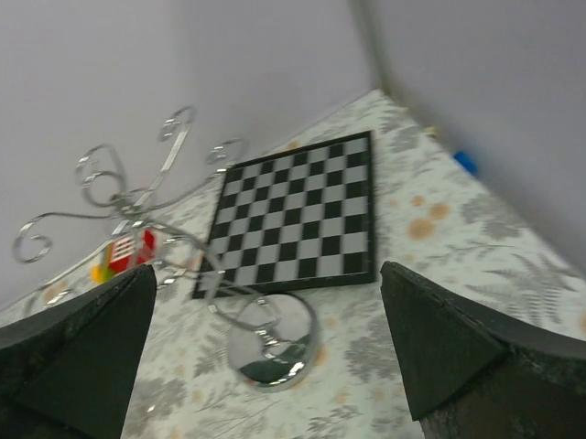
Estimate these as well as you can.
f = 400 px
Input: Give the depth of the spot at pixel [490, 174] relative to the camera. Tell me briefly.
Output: Roughly 608 mm from the viewpoint.
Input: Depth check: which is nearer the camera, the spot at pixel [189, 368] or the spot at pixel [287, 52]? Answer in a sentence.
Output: The nearer one is the spot at pixel [189, 368].
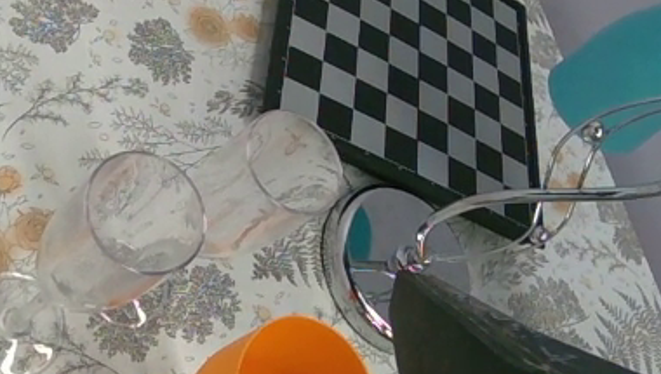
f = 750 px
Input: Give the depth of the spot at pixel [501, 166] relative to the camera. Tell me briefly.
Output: Roughly 763 mm from the viewpoint.
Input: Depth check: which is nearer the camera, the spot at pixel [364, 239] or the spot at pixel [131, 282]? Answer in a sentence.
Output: The nearer one is the spot at pixel [131, 282].
